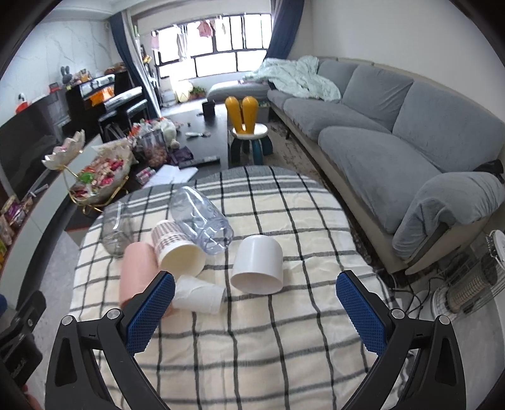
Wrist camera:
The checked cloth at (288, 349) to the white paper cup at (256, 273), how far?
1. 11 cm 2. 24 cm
1
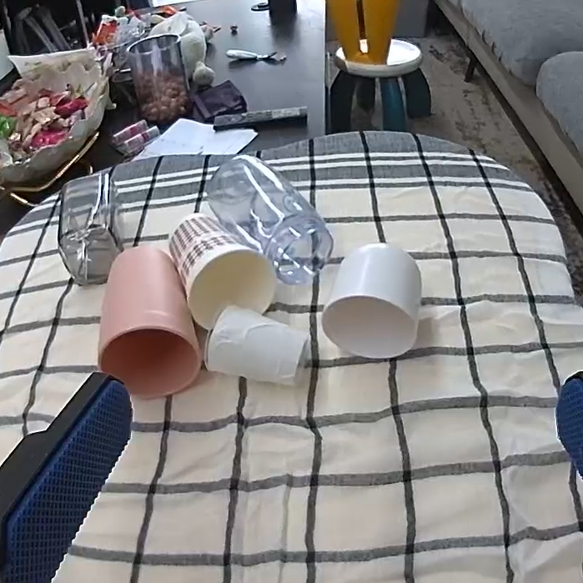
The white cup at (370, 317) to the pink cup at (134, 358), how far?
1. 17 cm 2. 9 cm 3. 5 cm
1
